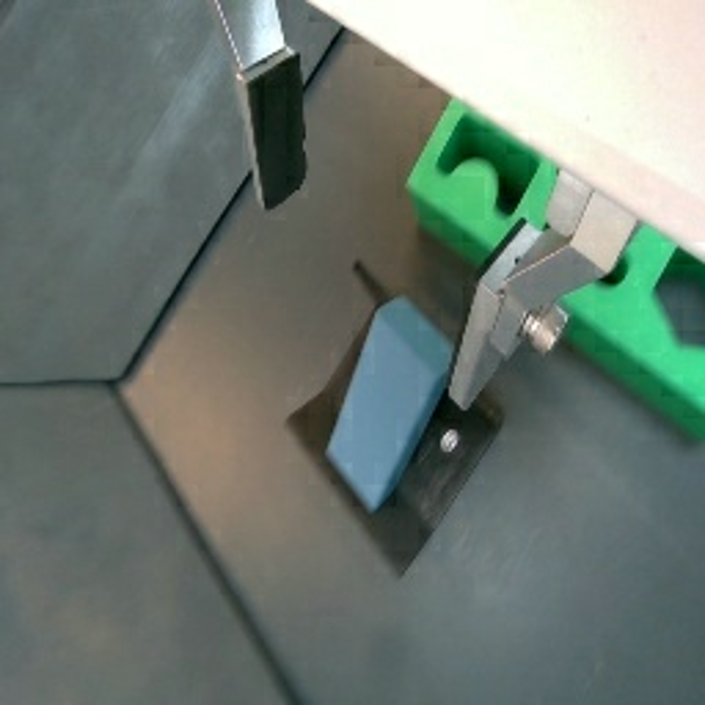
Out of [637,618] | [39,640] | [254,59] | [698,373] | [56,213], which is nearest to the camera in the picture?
[254,59]

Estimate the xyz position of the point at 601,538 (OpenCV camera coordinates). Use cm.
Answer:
(17.1, 9.3, 28.4)

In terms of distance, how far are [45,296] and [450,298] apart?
36.6cm

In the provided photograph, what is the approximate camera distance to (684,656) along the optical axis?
26.1cm

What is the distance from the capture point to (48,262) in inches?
15.38

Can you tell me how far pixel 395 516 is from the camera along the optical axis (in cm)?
31.0

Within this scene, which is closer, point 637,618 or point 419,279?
point 637,618

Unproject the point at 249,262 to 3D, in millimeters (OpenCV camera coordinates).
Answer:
(-90, -63, 405)

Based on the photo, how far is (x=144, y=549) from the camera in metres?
0.359

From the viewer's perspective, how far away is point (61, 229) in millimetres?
387

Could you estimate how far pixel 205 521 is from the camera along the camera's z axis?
1.249ft

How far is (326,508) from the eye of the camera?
0.347 metres

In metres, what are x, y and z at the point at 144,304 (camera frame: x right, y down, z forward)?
(-0.195, -0.035, 0.417)

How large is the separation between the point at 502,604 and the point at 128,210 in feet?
1.307

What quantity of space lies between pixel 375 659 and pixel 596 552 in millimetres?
165

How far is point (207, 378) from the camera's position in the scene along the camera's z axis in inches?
15.79

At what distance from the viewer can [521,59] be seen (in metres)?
0.072

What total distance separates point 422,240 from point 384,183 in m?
0.054

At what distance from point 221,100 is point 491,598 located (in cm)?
38.3

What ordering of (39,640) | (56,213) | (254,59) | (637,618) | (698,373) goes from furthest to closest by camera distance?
(56,213) → (39,640) → (637,618) → (698,373) → (254,59)

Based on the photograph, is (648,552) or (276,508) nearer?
(648,552)

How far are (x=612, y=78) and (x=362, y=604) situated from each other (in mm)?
317

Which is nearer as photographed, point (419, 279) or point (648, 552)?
point (648, 552)
